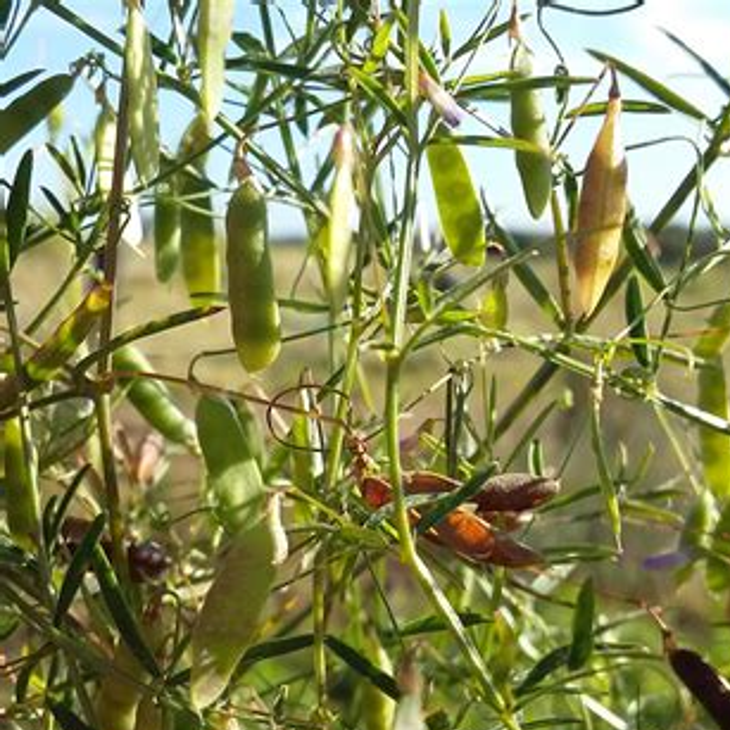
**Question:** Please, the length of the ripening pod located at (600, 212)?
A: 1.6cm
B: 3.1cm
**Answer:** B

**Question:** Jaw opening for the ripening pod located at (600, 212)? Measure in cm.
**Answer:** 0.6cm

**Question:** Could you estimate how far the ripening pod located at (600, 212) is from the camera?
A: 36.0cm
B: 24.1cm
**Answer:** A

